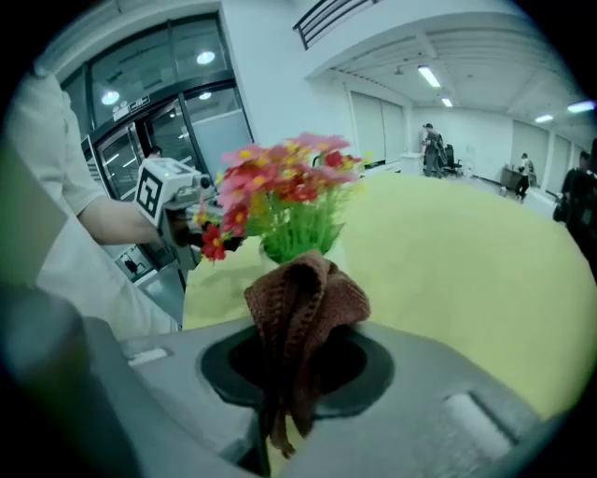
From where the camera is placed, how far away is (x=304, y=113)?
6.759 feet

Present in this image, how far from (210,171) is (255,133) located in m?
0.980

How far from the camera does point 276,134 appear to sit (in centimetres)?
202.8

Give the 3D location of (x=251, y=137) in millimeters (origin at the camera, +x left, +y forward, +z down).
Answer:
(873, 2115, -1844)

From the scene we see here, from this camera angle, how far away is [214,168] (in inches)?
80.42

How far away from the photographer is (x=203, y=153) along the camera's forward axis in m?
1.844

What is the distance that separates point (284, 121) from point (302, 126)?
375mm

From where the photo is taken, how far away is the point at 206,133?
173.1 centimetres

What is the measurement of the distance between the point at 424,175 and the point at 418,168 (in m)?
1.164

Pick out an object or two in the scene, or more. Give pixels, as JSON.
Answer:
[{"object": "cloth", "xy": [303, 300]}, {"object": "flower pot", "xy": [267, 251]}]

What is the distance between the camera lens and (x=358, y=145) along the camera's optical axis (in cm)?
298.1

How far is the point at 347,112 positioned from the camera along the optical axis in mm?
2431

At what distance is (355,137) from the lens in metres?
2.800

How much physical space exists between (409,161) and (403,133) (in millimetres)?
2248

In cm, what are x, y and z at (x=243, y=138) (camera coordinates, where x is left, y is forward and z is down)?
(99.4, 206.9, -180.4)
